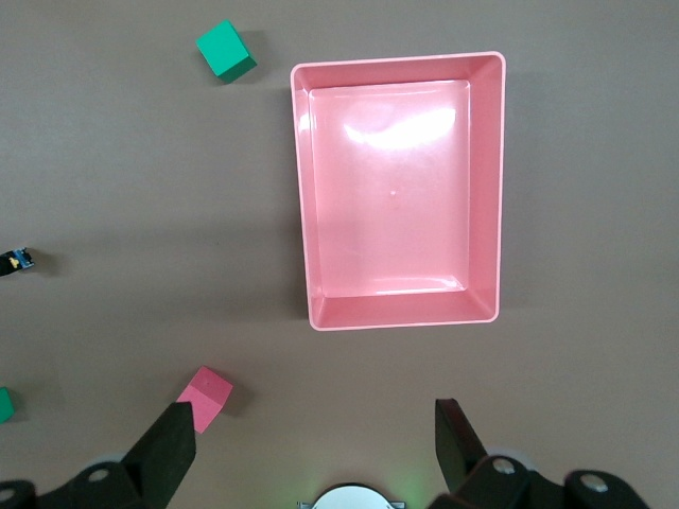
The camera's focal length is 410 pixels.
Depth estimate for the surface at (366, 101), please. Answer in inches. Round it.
approx. 22 in

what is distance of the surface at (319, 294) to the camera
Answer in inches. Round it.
approx. 23 in

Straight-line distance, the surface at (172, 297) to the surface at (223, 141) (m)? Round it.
approx. 0.25 m

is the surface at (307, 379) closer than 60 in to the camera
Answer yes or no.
yes

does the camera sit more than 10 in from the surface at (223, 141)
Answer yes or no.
yes

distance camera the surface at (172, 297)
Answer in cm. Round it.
approx. 63 cm

